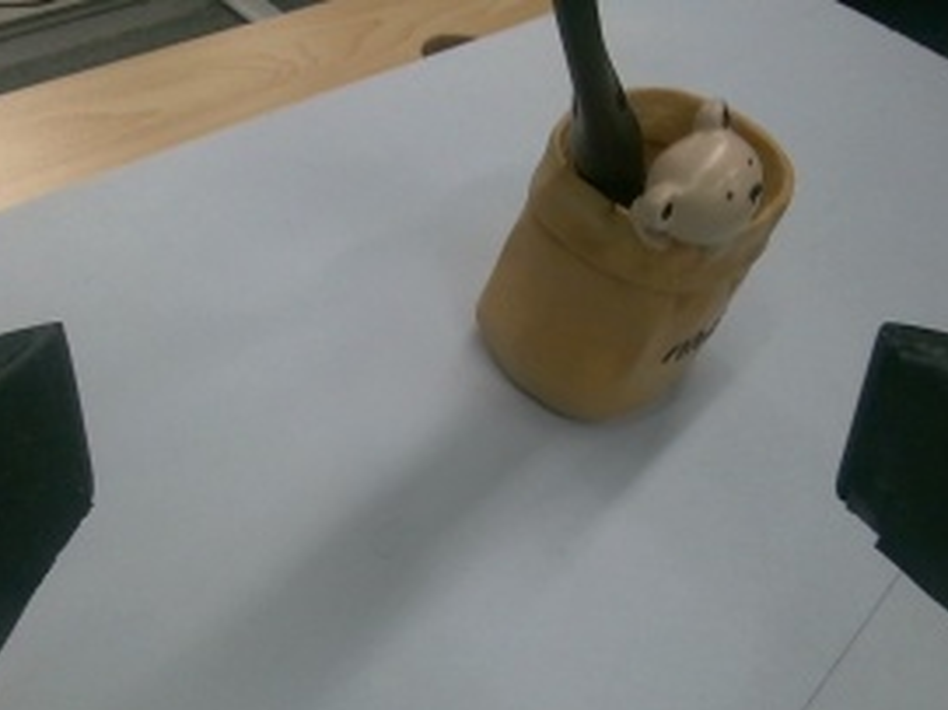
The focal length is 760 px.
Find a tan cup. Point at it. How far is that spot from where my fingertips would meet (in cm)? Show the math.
Where the fingertips would meet: pixel (449, 387), depth ≈ 10.8 cm
Tan cup: pixel (599, 306), depth ≈ 21.9 cm
Ahead = object depth - fingertip depth = 21.9 - 10.8 = 11.1 cm
Right of the fingertips ≈ 4.8 cm
Down from the fingertips ≈ -2.8 cm
Total distance = sqrt(ahead^2 + right^2 + down^2) = sqrt(11.1^2 + 4.8^2 + (-2.8)^2) = 12.4 cm
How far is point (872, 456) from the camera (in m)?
0.080
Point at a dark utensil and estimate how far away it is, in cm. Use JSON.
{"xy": [610, 166], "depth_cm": 19.3}
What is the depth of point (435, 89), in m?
0.364
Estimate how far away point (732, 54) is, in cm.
42.9
